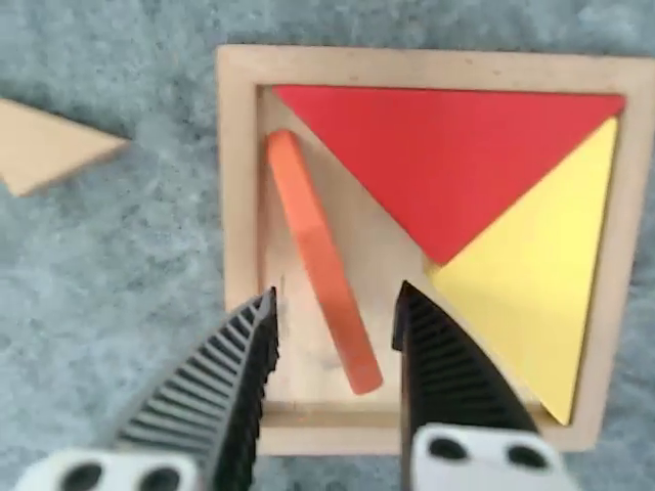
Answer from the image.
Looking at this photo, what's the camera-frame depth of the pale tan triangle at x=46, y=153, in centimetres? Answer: 12.7
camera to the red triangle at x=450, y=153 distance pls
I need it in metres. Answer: 0.130
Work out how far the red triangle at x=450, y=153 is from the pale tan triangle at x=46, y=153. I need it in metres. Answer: 0.111
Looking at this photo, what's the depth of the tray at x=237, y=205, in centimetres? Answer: 13.1
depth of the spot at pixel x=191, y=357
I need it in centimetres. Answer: 9.6
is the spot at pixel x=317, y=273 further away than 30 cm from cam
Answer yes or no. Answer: no
